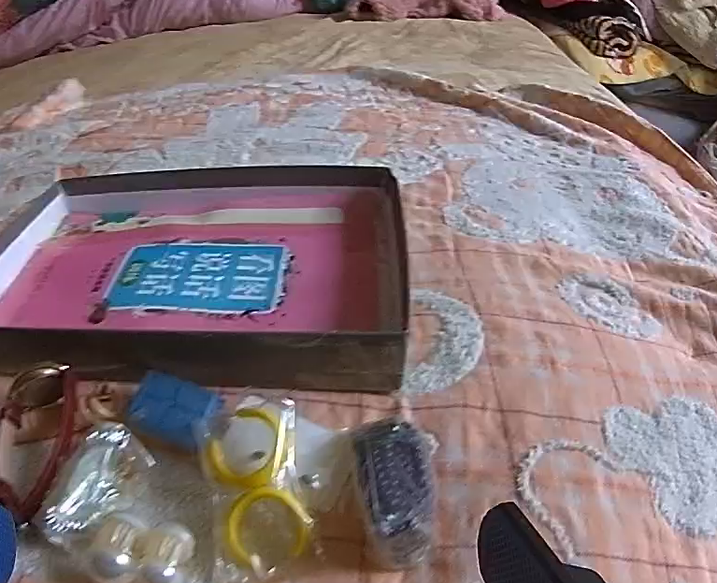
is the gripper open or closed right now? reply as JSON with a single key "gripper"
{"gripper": "open"}
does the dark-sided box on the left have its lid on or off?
lid off, open on top
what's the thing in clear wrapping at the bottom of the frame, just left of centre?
It's a yellow item with two round loops, sealed in clear plastic.
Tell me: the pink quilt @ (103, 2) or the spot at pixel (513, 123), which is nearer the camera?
In this photo, of the pink quilt @ (103, 2) and the spot at pixel (513, 123), the one closer to the camera is the spot at pixel (513, 123).
